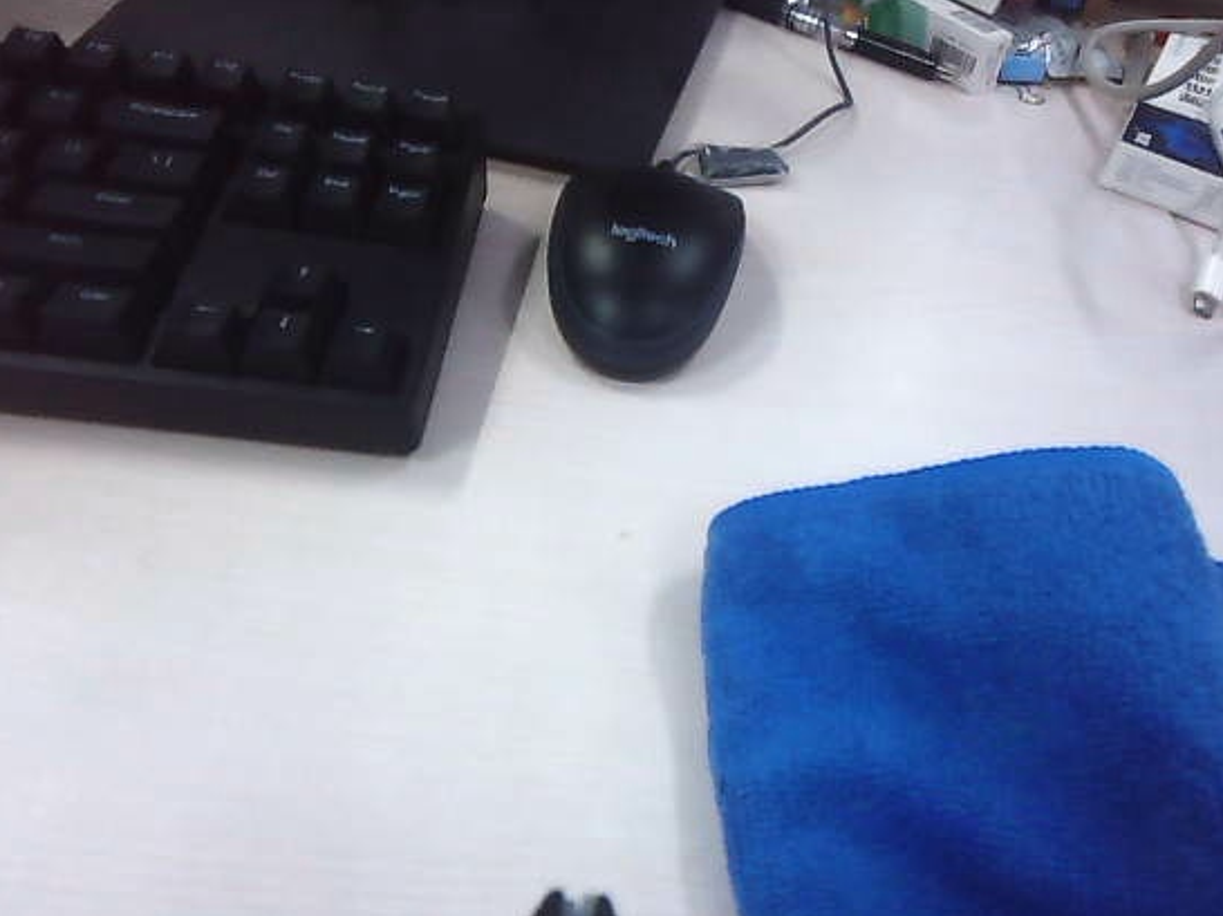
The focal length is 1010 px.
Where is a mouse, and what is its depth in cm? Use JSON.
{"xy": [643, 240], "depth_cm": 30.9}
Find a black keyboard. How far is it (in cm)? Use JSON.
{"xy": [191, 245], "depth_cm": 28.1}
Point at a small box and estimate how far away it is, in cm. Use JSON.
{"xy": [892, 3], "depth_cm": 52.5}
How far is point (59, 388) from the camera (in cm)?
25.2
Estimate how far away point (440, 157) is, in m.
0.310
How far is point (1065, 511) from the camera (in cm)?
19.4
